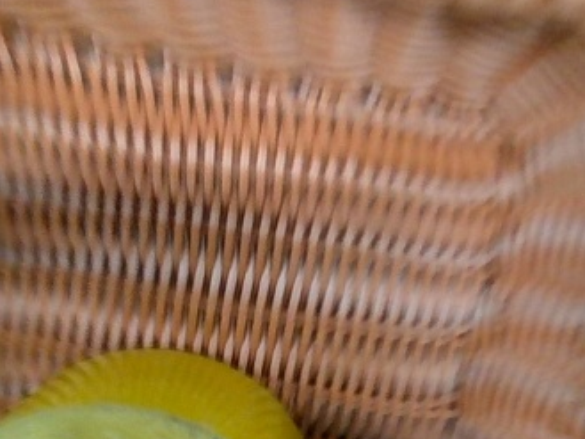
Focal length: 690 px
Q1. What's the depth of the spot at column 150, row 306 in this frame?
A: 136 mm
B: 351 mm
C: 218 mm
A1. C

Q2. Need depth of the spot at column 294, row 82 from the camera.
A: 715 mm
B: 202 mm
C: 469 mm
D: 308 mm
A2. B

Q3. Between the spot at column 543, row 103 and the spot at column 207, row 160, how far is it?
A: 60 mm
B: 37 mm
C: 97 mm
A3. C

Q4. From the spot at column 217, row 356, how far is the spot at column 31, row 20?
A: 24 mm
B: 51 mm
C: 11 mm
D: 109 mm
A4. D

Q5. How far is the spot at column 31, row 20 from where the picture was taken?
A: 768 mm
B: 202 mm
C: 315 mm
D: 492 mm
A5. B

Q6. The spot at column 294, row 82 from the spot at column 283, row 146, distance? A rough figure will do.
A6. 19 mm

Q7. closer to camera: the spot at column 543, row 103 or the spot at column 283, row 146?
A: the spot at column 543, row 103
B: the spot at column 283, row 146
A7. A

Q8. Please tell me the depth of the spot at column 207, row 160 as seen from the camera.
A: 211 mm
B: 460 mm
A8. A

